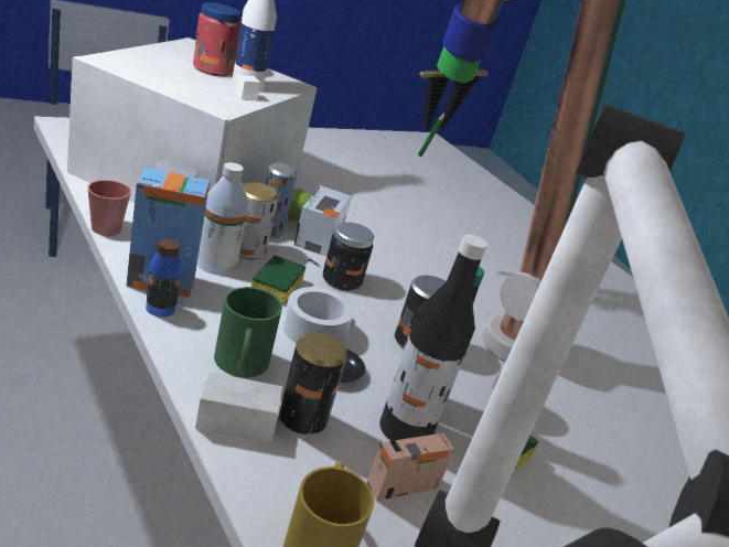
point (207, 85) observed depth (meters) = 1.3
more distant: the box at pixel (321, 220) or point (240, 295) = box at pixel (321, 220)
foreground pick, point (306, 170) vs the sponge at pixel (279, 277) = sponge at pixel (279, 277)
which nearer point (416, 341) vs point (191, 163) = point (416, 341)
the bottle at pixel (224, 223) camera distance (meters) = 1.2
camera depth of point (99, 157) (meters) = 1.3
